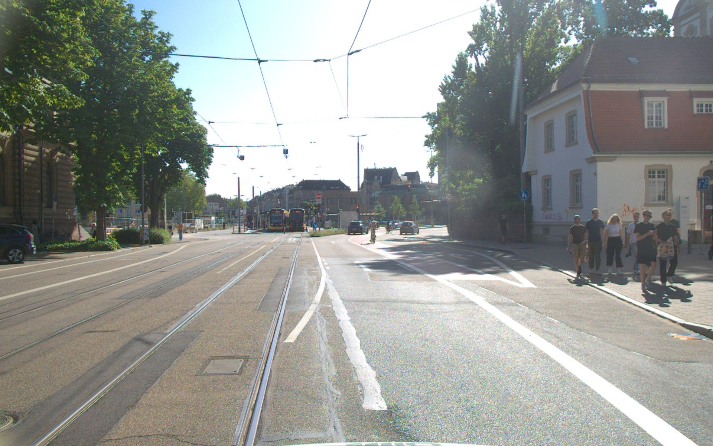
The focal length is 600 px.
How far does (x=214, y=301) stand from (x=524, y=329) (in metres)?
6.03

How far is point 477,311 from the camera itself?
1055 cm

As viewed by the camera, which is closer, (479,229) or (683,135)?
(683,135)

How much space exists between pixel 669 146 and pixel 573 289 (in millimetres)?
18936

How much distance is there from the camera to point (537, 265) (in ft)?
70.5

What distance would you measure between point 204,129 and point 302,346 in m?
43.0

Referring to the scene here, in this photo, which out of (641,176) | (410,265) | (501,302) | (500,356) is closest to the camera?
(500,356)

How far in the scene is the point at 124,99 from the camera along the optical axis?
31822mm

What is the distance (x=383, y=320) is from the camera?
934cm

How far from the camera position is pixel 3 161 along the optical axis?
35691mm

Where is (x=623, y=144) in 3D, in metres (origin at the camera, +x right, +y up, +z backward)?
(12.89, 3.53, -29.57)

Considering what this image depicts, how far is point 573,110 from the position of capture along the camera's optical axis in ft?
106

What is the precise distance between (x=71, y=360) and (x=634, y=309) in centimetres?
970

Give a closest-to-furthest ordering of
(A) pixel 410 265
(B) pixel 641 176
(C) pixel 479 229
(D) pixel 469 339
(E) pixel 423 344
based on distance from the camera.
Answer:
1. (E) pixel 423 344
2. (D) pixel 469 339
3. (A) pixel 410 265
4. (B) pixel 641 176
5. (C) pixel 479 229

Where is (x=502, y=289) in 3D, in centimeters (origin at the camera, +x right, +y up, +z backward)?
(324, -155, -1385)

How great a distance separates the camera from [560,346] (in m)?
7.69

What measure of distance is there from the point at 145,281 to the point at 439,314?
9.19m

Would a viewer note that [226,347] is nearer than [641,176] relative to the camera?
Yes

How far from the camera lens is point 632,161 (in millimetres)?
29899

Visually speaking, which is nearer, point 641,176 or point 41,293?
point 41,293

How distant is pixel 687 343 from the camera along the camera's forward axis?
324 inches

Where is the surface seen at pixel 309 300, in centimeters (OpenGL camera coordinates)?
(-101, -149, -1152)

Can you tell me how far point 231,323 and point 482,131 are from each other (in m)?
42.6
